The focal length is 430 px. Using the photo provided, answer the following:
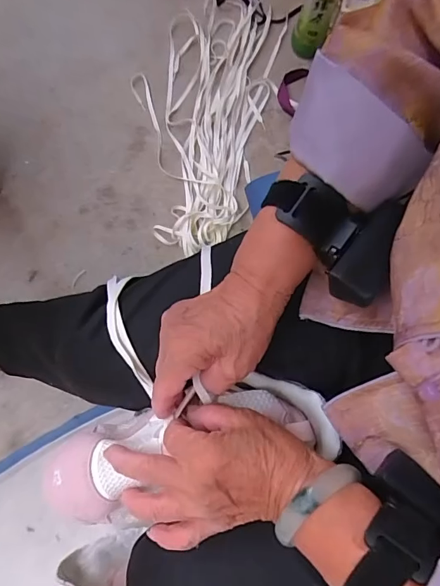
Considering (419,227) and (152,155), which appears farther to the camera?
(152,155)

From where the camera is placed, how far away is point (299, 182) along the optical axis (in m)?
0.28

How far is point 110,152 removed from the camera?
83.6 centimetres

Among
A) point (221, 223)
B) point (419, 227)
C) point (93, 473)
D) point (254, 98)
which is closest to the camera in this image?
point (419, 227)

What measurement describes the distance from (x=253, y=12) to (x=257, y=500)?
39.22 inches

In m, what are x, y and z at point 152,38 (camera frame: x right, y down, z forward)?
(-0.141, -0.532, 0.912)

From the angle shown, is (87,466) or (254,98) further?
(254,98)

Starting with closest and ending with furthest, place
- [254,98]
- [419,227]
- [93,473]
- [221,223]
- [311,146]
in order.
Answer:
1. [419,227]
2. [311,146]
3. [93,473]
4. [221,223]
5. [254,98]

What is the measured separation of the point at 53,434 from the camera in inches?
26.27

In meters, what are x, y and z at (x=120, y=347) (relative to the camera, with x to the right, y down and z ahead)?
(-0.081, 0.045, 0.346)

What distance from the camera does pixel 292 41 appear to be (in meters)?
0.90

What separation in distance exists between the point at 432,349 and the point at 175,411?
19.6 centimetres

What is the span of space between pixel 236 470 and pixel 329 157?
20.7 cm

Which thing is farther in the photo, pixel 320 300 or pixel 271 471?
pixel 320 300

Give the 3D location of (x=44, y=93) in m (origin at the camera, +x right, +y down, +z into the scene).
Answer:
(-0.349, -0.394, 0.854)

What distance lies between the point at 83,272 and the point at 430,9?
63.9 centimetres

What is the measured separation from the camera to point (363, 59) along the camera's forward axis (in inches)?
10.15

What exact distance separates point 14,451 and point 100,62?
0.77 metres

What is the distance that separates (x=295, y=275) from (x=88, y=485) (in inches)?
8.49

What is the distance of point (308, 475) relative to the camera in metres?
0.27

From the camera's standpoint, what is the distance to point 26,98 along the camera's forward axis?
2.751 feet

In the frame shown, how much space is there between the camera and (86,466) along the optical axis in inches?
12.43

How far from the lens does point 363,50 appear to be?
261mm
